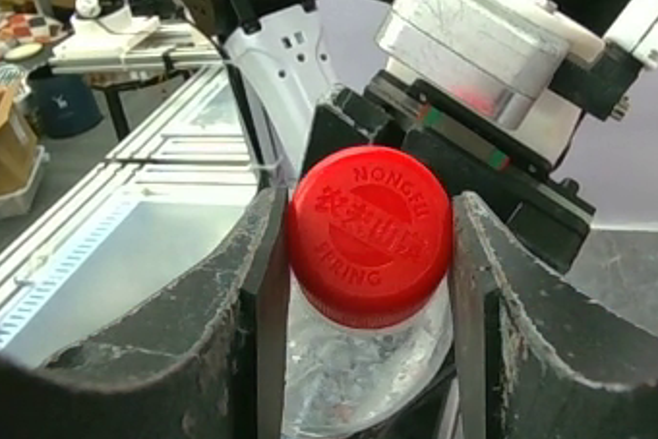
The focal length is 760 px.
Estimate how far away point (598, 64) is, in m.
0.180
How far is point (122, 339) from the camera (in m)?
0.080
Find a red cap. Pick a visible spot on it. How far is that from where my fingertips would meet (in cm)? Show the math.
Where the fingertips would meet: pixel (371, 208), depth ≈ 14.9 cm
Red cap: pixel (370, 233), depth ≈ 13.7 cm
Ahead = object depth - fingertip depth = 13.7 - 14.9 = -1.2 cm
Right of the fingertips ≈ 0.0 cm
Down from the fingertips ≈ 0.3 cm
Total distance = sqrt(ahead^2 + right^2 + down^2) = sqrt((-1.2)^2 + 0.0^2 + 0.3^2) = 1.2 cm
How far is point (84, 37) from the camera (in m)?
1.440
